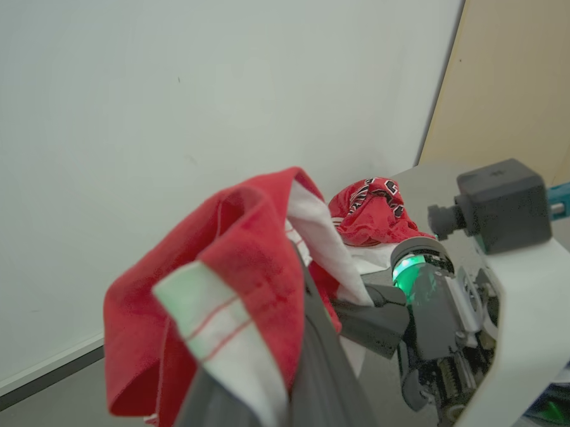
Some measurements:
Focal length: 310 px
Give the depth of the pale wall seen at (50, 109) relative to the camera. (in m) 0.464
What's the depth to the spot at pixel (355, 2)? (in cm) 91.2
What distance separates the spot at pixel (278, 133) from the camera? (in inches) 34.4
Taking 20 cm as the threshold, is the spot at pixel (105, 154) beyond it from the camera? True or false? true
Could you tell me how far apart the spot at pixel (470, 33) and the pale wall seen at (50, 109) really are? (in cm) 150.3
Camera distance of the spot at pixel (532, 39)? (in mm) 1142
